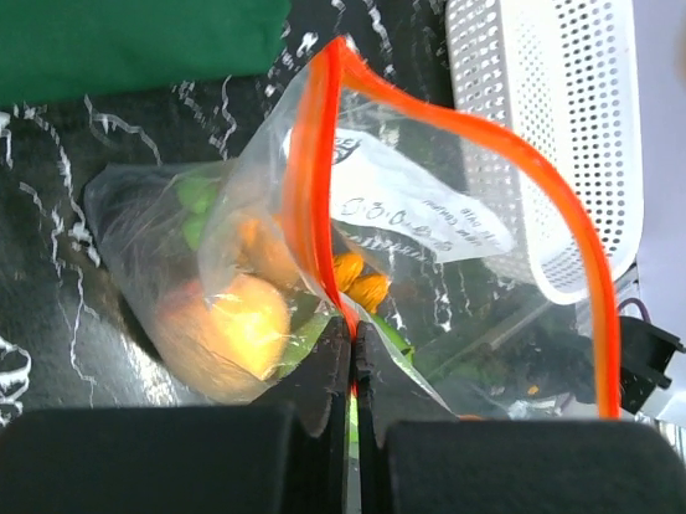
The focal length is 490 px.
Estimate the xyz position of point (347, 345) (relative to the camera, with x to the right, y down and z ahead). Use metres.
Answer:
(0.001, 0.022, 0.119)

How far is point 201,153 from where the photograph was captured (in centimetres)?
33.3

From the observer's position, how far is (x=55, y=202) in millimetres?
284

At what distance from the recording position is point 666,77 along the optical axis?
0.62m

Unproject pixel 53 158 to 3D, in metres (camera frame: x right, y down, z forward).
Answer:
(-0.166, -0.057, 0.283)

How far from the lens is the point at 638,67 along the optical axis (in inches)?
25.30

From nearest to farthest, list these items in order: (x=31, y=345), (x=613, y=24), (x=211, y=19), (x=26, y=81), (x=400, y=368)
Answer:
1. (x=400, y=368)
2. (x=26, y=81)
3. (x=31, y=345)
4. (x=211, y=19)
5. (x=613, y=24)

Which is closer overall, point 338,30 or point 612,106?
point 338,30

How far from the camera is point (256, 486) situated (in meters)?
0.03

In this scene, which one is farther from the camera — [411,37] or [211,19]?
[411,37]

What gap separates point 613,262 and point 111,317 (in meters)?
0.51

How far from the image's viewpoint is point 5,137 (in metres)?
0.27

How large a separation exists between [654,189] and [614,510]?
79.7 cm

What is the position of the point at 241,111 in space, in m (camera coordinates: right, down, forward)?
(-0.072, -0.104, 0.350)

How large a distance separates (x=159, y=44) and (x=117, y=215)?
0.344 ft

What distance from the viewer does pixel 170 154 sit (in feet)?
1.05

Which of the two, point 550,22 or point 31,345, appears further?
point 550,22

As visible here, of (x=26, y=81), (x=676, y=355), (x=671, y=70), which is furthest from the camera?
(x=671, y=70)

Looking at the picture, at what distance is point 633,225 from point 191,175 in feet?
1.64

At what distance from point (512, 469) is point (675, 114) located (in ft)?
2.52

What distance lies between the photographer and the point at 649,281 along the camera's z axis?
0.75 metres

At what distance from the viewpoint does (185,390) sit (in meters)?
0.33

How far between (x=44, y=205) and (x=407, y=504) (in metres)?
0.31
